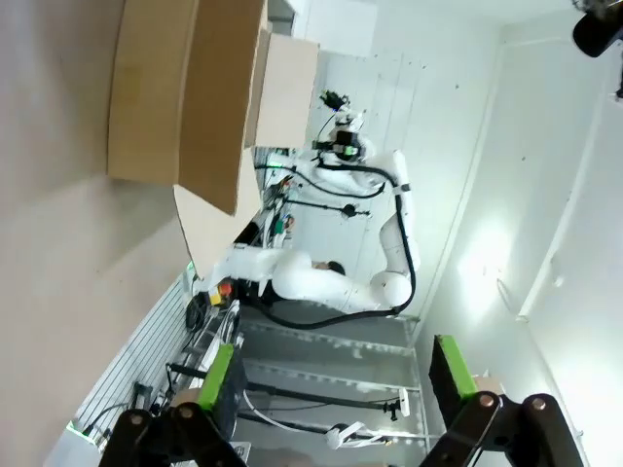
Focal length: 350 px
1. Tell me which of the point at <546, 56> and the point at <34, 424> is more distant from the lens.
the point at <546, 56>
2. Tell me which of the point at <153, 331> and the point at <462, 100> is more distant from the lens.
the point at <462, 100>
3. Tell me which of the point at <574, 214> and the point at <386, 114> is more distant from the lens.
the point at <386, 114>
